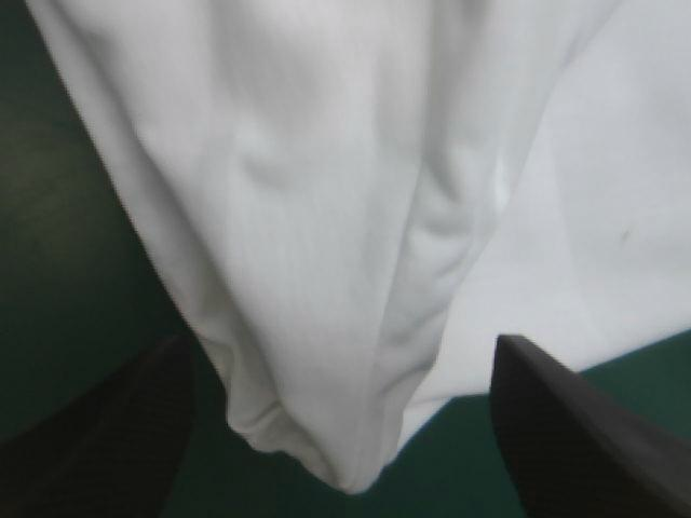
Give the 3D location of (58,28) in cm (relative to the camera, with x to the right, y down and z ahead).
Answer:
(-6.1, -4.4, 11.7)

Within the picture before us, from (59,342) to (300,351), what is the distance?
2.97 inches

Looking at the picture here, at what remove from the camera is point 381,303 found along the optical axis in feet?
0.427

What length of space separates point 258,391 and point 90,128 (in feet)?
0.292

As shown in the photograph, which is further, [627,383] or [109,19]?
[627,383]

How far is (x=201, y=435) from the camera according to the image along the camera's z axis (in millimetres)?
173

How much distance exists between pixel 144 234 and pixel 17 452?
7.4 cm

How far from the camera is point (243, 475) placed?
183 mm

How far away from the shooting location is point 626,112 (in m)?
0.163

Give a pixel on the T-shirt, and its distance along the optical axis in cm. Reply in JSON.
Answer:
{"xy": [346, 236], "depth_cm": 12.9}

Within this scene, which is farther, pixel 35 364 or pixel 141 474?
pixel 35 364

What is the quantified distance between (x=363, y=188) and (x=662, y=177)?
0.107 m

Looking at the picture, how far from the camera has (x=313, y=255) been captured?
12.8 cm

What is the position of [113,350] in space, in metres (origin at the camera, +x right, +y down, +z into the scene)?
(-0.067, 0.035, 0.159)

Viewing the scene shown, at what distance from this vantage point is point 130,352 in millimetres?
159

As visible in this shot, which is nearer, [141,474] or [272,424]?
[141,474]

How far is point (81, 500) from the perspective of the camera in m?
0.072

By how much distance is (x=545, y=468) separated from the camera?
3.69 inches
